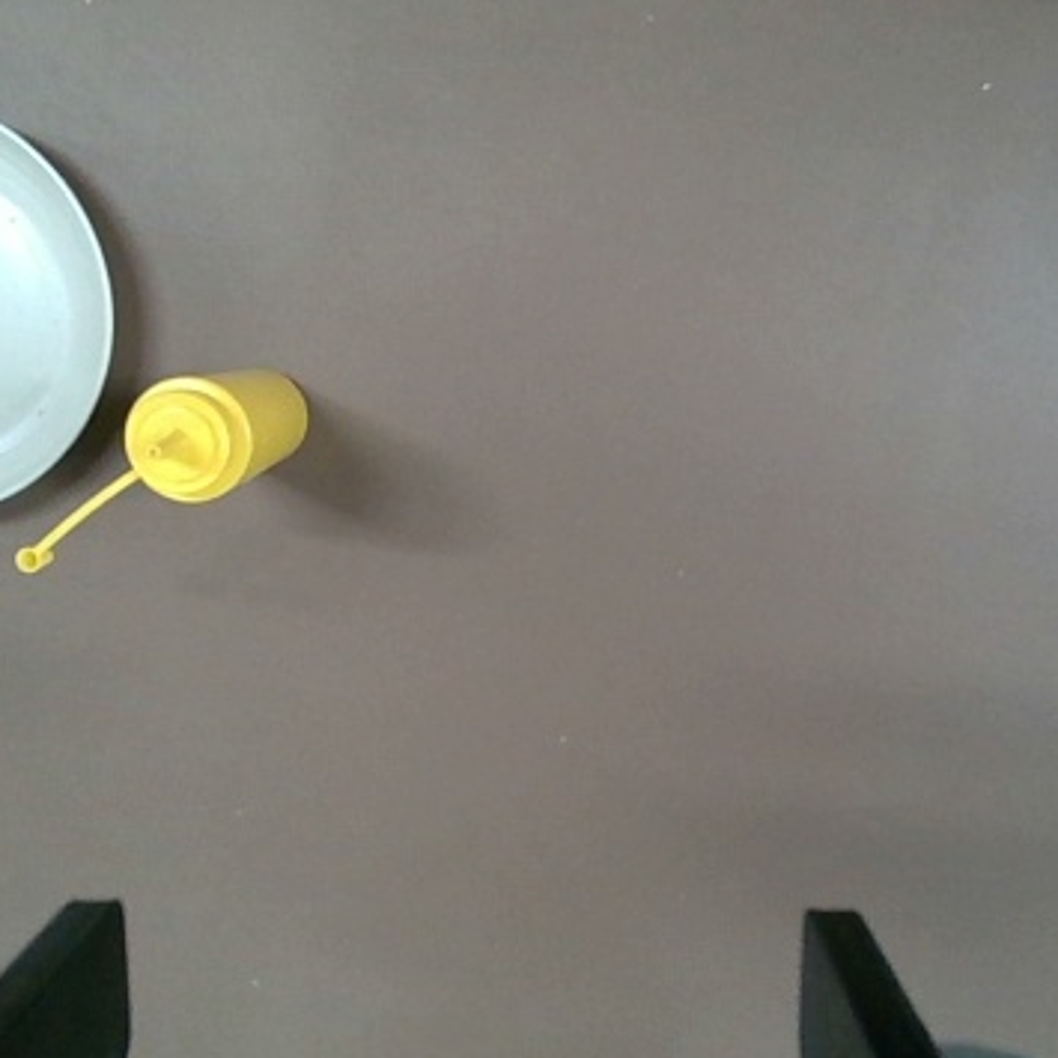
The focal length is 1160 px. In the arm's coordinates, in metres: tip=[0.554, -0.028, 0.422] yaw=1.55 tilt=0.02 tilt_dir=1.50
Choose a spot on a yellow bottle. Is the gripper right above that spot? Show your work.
Yellow bottle: at (201, 433)
Spot straight below the gripper: (507, 536)
Gap right in the image ~ -0.109 m
Gap up in the image ~ 0.060 m
Image right, in the arm's axes = (cos(yaw), sin(yaw)) = (cos(1.55), sin(1.55)) = (0.021, 1.000)
Image up, in the arm's axes = (-sin(yaw), cos(yaw)) = (-1.000, 0.021)
Move = gap right * image right + gap up * image up = -0.109 * (0.021, 1.000) + 0.060 * (-1.000, 0.021) = (-0.062, -0.108) m
Goal = tip + move = (0.554, -0.028) + (-0.062, -0.108) = (0.492, -0.136) m
Length of the move = sqrt((-0.062)**2 + (-0.108)**2) = 0.125 m
Lined up (within 0.02 m)? 0.125 >= 0.02, so no
